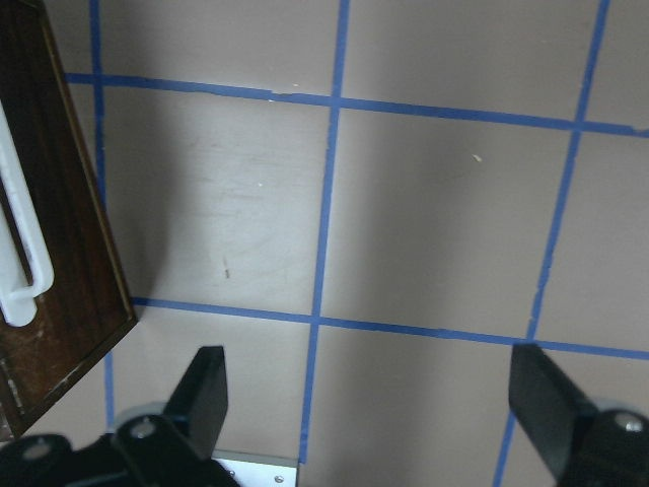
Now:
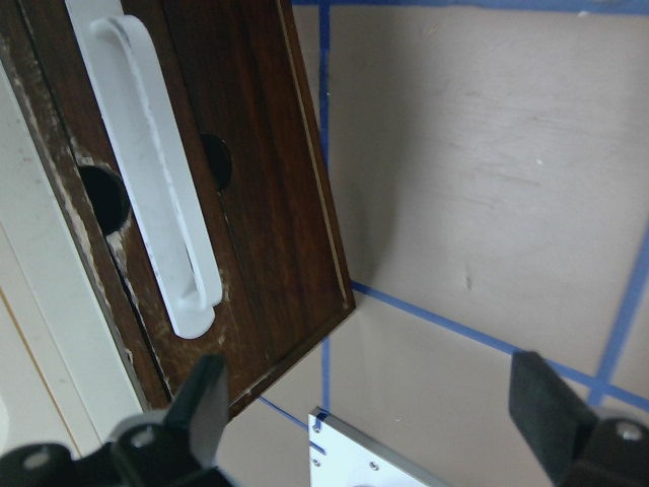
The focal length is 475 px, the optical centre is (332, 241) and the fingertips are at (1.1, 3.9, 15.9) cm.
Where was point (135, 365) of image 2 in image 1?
out of view
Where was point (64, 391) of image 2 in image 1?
out of view
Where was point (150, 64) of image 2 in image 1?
out of view
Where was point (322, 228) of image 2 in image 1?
[106, 253]
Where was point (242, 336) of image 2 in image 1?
[56, 332]
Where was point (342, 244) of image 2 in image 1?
[122, 266]
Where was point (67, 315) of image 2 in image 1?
out of view
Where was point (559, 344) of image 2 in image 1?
[288, 300]
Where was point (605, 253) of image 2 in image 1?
[304, 233]
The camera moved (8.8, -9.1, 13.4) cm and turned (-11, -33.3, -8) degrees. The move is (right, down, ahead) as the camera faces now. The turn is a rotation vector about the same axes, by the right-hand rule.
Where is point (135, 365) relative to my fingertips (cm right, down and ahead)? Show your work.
In image 1: out of view, so can't triangulate
Depth by eye ≈ 27.4 cm
Right of the camera = (x - centre x) · depth / focal length = (135 - 332) · 27.4 / 475 = -11.4 cm
Down from the camera = (y - centre y) · depth / focal length = (365 - 241) · 27.4 / 475 = 7.2 cm
Offset = (right, down, depth) - fingertips = (-11.4, 7.2, 27.4) - (1.1, 3.9, 15.9) = (-12.5, 3.3, 11.5) cm
Between the fingers? no
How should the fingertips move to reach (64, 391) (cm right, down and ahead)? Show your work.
In image 1: out of view, so can't triangulate
Depth by eye ≈ 25.2 cm
Right of the camera = (x - centre x) · depth / focal length = (64 - 332) · 25.2 / 475 = -14.2 cm
Down from the camera = (y - centre y) · depth / focal length = (391 - 241) · 25.2 / 475 = 8.0 cm
Offset = (right, down, depth) - fingertips = (-14.2, 8.0, 25.2) - (1.1, 3.9, 15.9) = (-15.3, 4.1, 9.3) cm
Between the fingers? no
